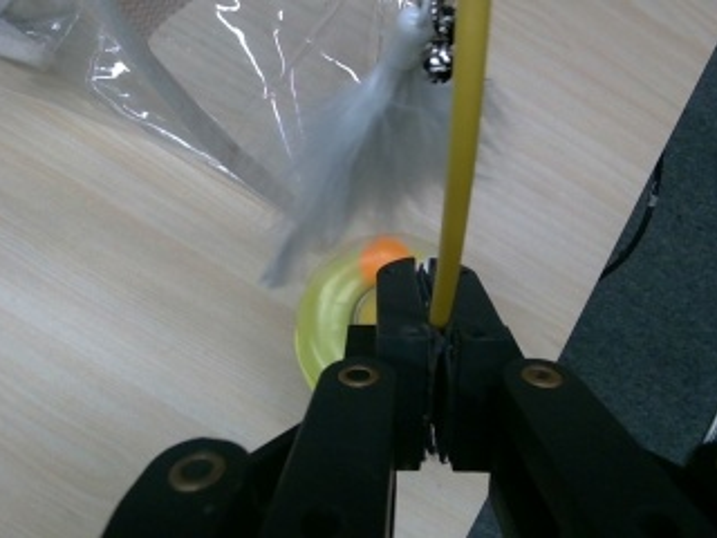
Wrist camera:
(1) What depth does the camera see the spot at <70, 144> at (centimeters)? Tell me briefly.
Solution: From the lens, the spot at <70, 144> is about 29.2 cm away.
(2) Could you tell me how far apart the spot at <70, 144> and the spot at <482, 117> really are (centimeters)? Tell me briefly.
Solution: Straight-line distance, the spot at <70, 144> to the spot at <482, 117>: 24.8 cm.
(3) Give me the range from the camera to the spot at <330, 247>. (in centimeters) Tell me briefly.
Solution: Along the camera's viewing axis, the spot at <330, 247> is 29.0 cm out.
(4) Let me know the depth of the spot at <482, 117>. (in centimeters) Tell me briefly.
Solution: The spot at <482, 117> sits 30.3 cm from the camera.
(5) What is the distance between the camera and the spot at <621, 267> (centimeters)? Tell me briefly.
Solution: Seen from the camera, the spot at <621, 267> lies at a depth of 94.4 cm.
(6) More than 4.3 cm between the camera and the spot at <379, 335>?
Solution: yes
